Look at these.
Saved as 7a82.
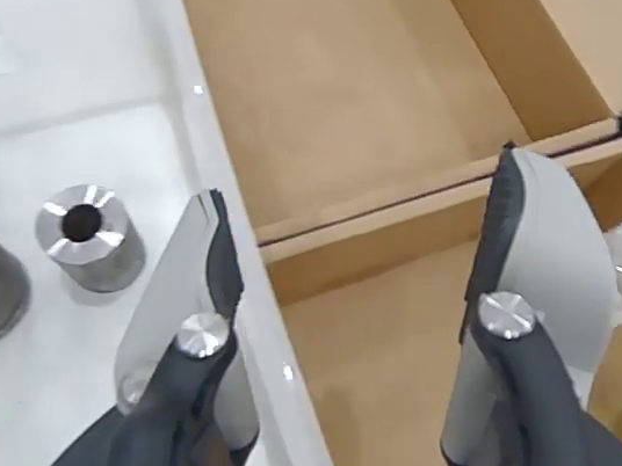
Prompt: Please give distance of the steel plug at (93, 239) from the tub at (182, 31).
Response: About 100 millimeters

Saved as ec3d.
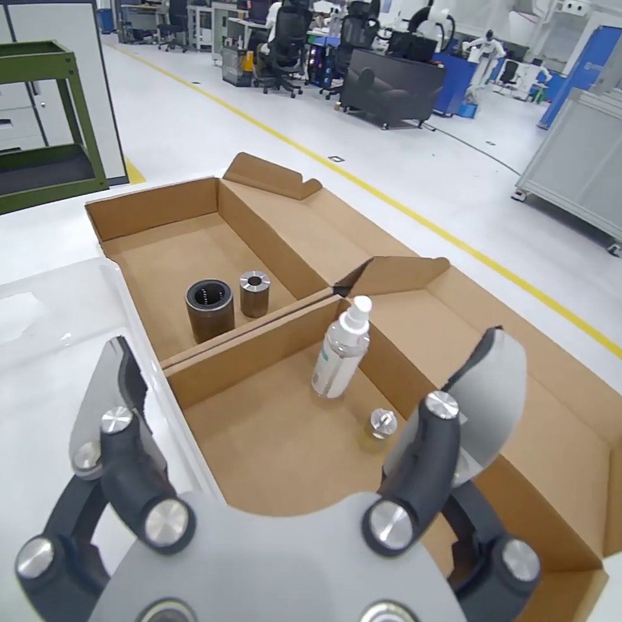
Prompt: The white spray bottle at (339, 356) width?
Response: About 40 millimeters

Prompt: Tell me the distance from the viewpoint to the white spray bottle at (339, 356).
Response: About 275 millimeters

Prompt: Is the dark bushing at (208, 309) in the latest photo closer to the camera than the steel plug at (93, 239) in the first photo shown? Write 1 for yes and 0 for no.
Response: 0

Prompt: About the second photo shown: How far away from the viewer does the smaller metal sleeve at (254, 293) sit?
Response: About 372 millimeters

